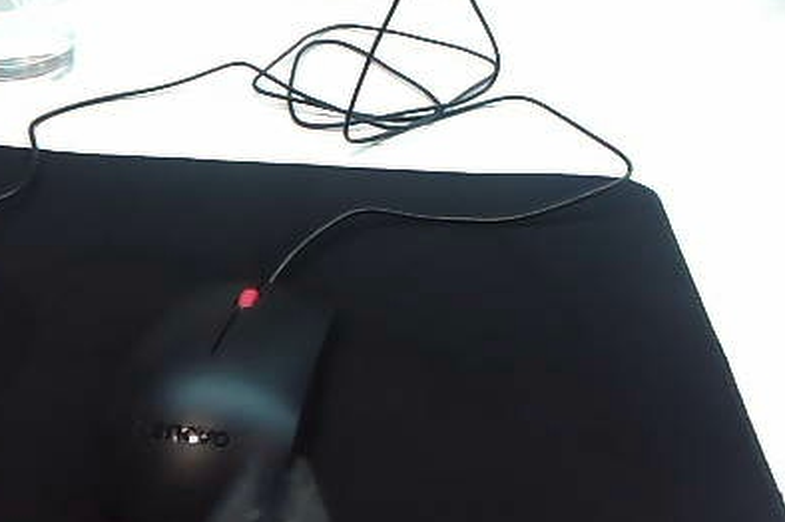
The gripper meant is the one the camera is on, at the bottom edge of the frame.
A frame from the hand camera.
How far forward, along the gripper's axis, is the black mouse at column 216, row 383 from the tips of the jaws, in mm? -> 129mm
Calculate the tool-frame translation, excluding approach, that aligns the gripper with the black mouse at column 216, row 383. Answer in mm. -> left: 38mm; down: 118mm
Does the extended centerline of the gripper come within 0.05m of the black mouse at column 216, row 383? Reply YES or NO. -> NO
